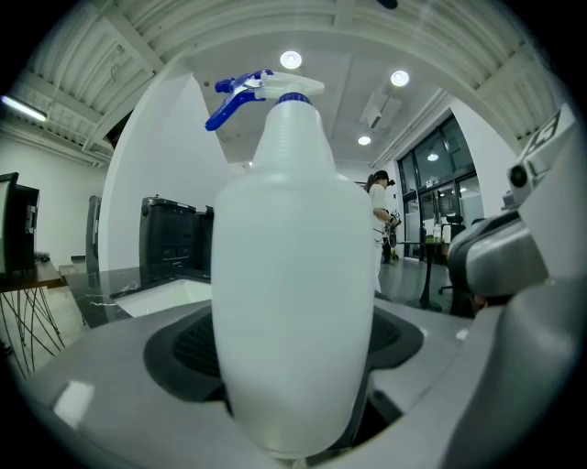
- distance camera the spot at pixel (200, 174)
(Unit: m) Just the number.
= 2.065
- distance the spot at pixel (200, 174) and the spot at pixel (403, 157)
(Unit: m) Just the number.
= 7.266
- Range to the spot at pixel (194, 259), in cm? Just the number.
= 142.9
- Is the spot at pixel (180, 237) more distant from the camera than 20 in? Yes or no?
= yes
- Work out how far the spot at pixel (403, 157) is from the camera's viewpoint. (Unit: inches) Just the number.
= 181.6
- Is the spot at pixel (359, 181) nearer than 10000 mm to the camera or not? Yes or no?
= yes
